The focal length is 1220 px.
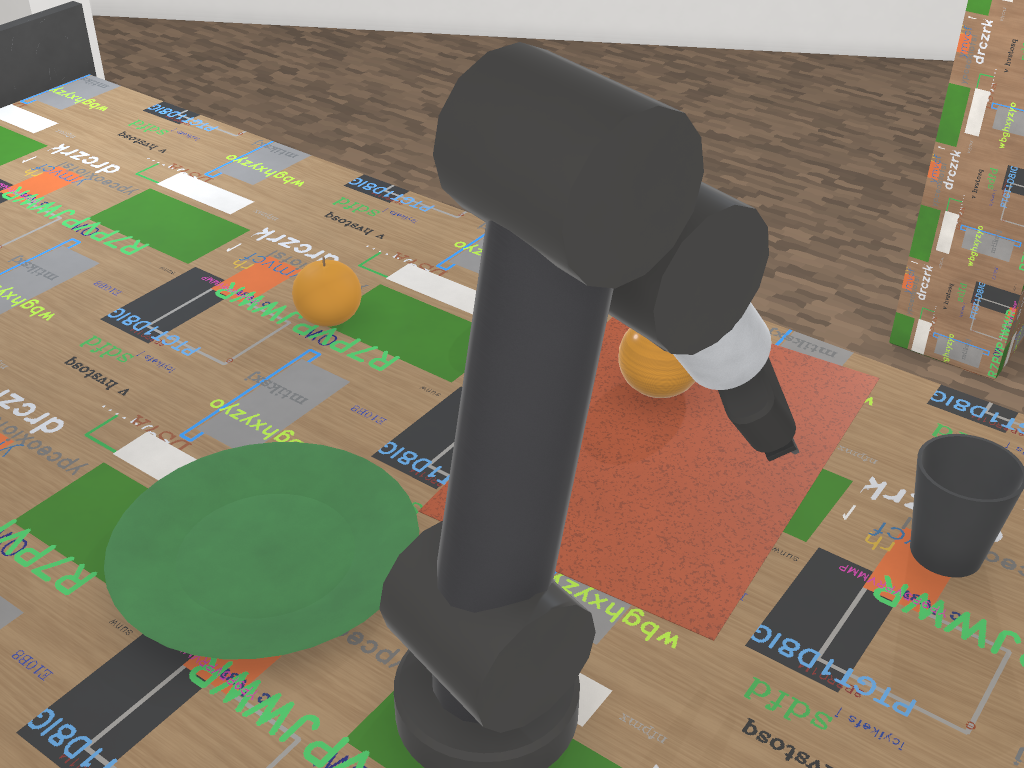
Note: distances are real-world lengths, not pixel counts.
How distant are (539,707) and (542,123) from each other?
0.398 m

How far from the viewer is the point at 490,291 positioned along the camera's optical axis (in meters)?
0.674

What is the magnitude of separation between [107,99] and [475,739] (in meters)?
1.243

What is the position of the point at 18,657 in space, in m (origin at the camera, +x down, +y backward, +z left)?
(0.204, -0.912, 0.368)

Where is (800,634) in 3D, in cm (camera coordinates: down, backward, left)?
(19.2, -93.6, -22.1)

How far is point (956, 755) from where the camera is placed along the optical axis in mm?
848

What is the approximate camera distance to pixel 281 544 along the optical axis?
1005mm

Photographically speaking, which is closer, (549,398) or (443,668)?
(549,398)

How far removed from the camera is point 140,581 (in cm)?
95.9

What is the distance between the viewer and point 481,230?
1435 mm

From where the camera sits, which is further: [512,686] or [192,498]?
[192,498]

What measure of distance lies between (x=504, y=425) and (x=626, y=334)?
0.478m

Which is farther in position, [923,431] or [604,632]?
[923,431]

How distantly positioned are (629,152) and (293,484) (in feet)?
1.826

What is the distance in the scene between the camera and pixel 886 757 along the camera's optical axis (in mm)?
846

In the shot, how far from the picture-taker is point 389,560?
97.8 cm

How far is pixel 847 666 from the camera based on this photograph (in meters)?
0.911
